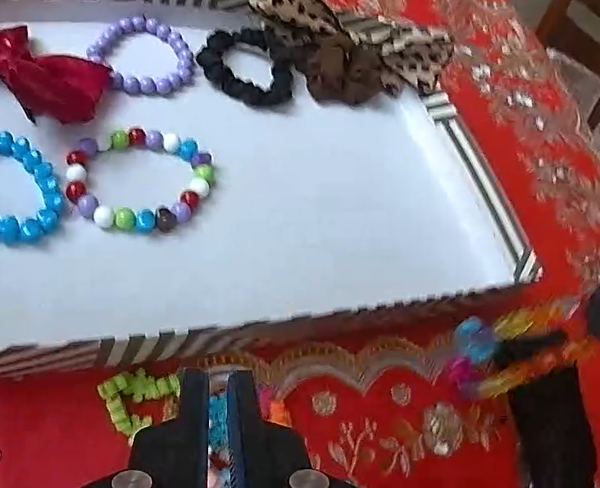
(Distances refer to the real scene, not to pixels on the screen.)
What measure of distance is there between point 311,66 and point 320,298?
0.531 feet

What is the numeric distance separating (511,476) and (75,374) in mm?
233

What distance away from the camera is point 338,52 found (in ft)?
1.030

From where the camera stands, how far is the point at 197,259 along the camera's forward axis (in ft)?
0.739

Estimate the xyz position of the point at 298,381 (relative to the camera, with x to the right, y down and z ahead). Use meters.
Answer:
(0.000, 0.061, 0.219)

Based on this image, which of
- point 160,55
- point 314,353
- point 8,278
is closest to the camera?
point 8,278

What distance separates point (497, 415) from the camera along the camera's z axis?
26.3 centimetres

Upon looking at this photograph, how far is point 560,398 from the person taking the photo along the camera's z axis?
0.257 m

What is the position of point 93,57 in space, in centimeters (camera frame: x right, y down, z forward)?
(-11.2, -10.7, 25.4)

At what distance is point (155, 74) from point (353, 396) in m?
0.207

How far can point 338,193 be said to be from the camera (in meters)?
0.289

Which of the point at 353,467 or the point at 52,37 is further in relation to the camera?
the point at 52,37

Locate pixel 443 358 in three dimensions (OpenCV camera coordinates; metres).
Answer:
(0.080, 0.061, 0.265)

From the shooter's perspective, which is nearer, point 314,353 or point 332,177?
point 314,353

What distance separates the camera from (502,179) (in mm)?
392

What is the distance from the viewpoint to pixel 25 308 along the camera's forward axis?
177 mm

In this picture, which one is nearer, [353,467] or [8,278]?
[8,278]

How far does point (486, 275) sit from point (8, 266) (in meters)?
0.273

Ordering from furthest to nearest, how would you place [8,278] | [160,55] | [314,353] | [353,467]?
1. [160,55]
2. [314,353]
3. [353,467]
4. [8,278]

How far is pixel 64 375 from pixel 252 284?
0.095m

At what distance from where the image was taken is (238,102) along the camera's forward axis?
0.957 ft

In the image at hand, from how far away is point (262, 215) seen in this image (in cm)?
25.5

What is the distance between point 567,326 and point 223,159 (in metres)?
0.263
